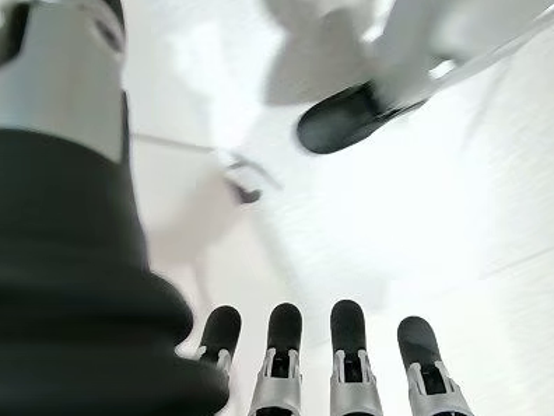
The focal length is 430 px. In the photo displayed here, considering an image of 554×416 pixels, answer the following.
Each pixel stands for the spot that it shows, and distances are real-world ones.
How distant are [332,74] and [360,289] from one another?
27.6 cm

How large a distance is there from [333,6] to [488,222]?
0.34m

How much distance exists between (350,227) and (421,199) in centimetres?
9.9

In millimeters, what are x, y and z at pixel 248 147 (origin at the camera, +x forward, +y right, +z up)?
(568, -35, 76)

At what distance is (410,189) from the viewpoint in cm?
56.3

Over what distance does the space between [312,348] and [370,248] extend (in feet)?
0.50

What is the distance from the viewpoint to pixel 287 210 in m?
0.57

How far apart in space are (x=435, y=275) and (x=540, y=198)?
167 millimetres

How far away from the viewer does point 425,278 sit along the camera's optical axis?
567mm

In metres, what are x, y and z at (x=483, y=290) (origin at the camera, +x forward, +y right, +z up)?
(0.566, 0.273, -0.109)

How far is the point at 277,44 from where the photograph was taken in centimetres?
56.1

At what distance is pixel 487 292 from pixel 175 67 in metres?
0.49

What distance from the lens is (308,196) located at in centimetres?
56.8

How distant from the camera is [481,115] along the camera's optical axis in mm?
555

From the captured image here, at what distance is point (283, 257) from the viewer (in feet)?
1.88

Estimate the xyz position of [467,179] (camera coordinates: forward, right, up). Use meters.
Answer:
(0.561, 0.248, 0.036)

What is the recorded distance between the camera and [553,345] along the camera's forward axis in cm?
56.5

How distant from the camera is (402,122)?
0.56 m
